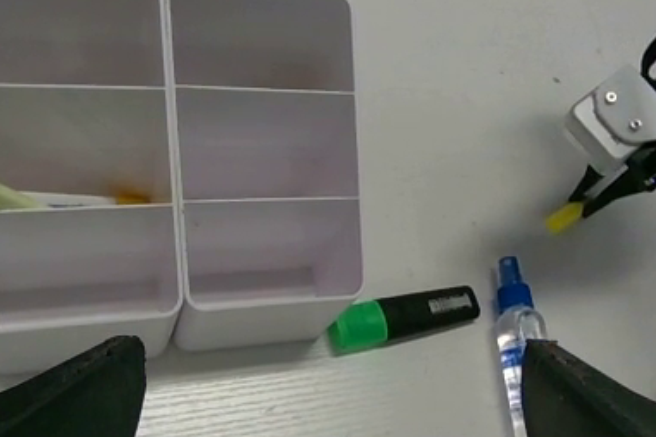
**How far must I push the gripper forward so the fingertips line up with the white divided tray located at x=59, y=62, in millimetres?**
220 mm.

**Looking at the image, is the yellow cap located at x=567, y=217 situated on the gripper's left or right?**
Hmm, right.

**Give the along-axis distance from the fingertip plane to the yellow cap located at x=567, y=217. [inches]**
That'd be 10.7 in.

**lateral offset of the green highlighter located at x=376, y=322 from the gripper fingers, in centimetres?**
For the green highlighter located at x=376, y=322: 1.8 cm to the right.

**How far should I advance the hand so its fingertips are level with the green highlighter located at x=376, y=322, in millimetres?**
159 mm forward.

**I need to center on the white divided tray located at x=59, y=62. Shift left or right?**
I'm going with left.

